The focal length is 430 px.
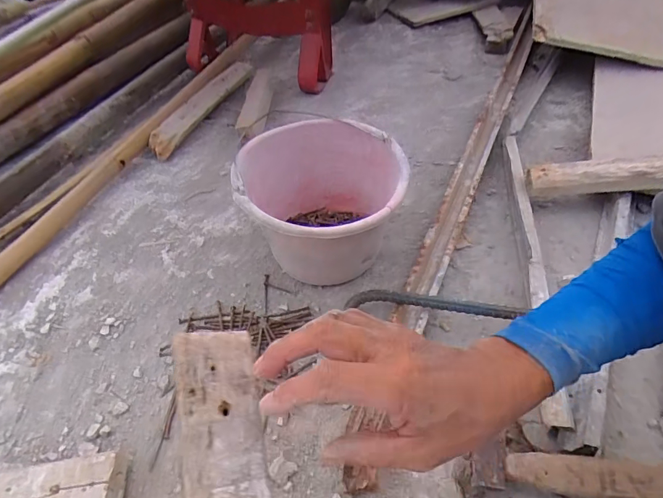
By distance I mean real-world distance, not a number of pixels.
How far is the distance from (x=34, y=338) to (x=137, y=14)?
3.114ft

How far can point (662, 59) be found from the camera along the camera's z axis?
0.92m

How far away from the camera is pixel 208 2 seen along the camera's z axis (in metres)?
0.97

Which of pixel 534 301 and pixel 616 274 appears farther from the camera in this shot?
pixel 534 301

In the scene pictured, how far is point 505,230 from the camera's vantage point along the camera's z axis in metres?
0.68

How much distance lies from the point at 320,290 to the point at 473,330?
219 mm

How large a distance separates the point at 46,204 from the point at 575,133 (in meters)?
1.03

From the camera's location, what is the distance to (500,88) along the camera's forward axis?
3.066 ft

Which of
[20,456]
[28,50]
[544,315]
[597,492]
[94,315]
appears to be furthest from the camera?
[28,50]

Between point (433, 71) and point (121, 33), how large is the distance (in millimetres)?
890

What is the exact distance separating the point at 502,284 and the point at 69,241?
2.368 feet

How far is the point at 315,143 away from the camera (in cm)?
65.1

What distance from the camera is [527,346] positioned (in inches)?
11.53

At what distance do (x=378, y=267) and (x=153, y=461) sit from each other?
1.260 ft

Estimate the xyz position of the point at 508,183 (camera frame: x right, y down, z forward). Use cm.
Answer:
(31.3, -11.6, 75.3)

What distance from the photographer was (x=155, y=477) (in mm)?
479

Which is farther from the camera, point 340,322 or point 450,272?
point 450,272

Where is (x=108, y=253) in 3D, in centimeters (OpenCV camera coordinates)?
(-37.5, 0.7, 72.1)

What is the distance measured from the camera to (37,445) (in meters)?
0.51

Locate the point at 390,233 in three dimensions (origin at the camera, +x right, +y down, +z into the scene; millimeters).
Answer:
(95, -24, 690)

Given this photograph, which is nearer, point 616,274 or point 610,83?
point 616,274

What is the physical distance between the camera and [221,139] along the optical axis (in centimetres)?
94.5

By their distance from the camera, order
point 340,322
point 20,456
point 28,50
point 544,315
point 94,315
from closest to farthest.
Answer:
point 340,322 → point 544,315 → point 20,456 → point 94,315 → point 28,50
